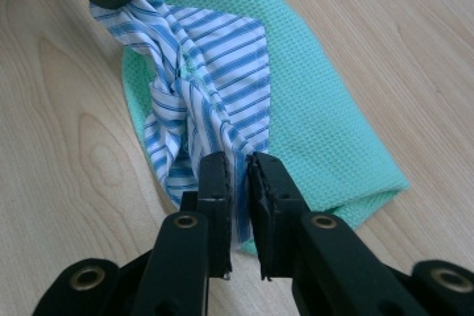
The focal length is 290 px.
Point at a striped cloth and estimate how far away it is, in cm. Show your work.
Pixel: (202, 45)
Edge pixels: (145, 132), (268, 83)
Apparent span = sqrt((268 - 145)**2 + (132 - 83)**2) = 132 px
Real span ~ 7.0 cm
Distance from the camera = focal length * real span / apparent span = 290 * 7.0 / 132 = 15.4 cm
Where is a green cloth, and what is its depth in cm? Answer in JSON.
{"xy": [325, 144], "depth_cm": 14.6}
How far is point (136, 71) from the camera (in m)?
0.164
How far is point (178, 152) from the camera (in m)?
0.116
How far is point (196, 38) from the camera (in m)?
0.153
